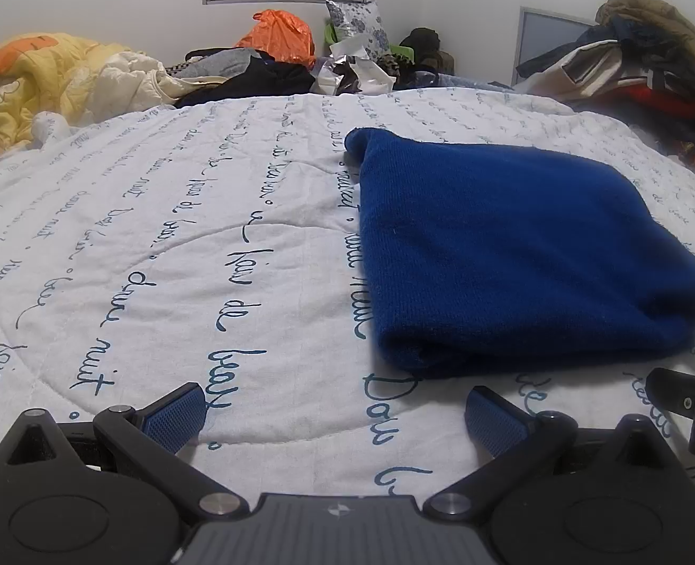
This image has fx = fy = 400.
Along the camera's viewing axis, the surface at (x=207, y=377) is 0.16 meters out.
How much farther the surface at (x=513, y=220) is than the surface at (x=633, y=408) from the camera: 0.07 meters.
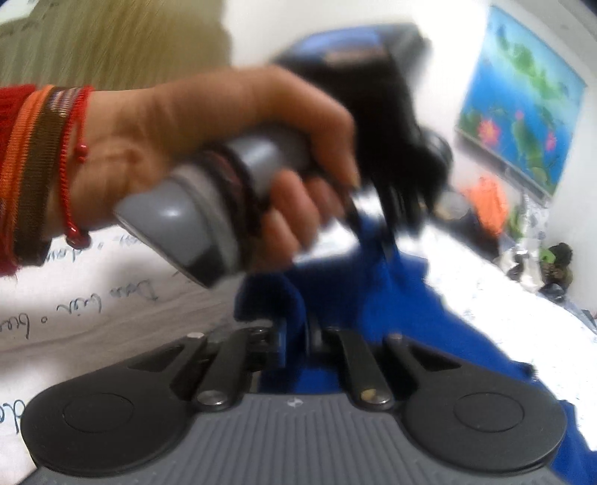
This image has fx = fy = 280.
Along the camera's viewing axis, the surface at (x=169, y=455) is 0.04 meters out.
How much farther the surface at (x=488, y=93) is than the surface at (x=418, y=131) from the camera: 1.46 meters.
